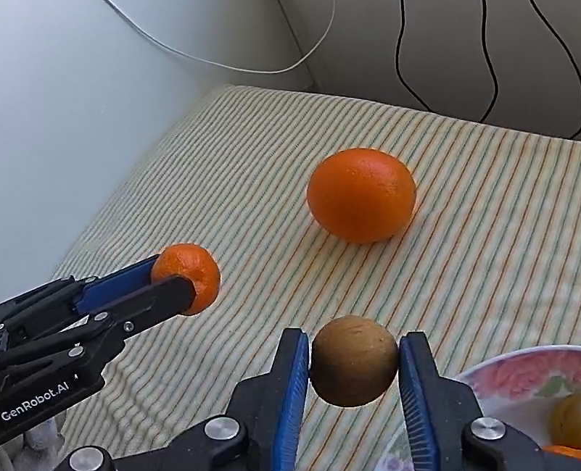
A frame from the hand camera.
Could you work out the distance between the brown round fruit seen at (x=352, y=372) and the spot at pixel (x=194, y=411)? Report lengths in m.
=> 0.213 metres.
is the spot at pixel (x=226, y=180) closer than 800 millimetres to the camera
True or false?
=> True.
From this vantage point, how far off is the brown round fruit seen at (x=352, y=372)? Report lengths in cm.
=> 12.1 centimetres.
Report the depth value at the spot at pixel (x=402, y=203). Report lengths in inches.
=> 11.1 inches.
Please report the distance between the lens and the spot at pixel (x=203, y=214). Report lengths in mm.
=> 411 millimetres.
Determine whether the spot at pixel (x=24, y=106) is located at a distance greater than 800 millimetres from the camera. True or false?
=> False.
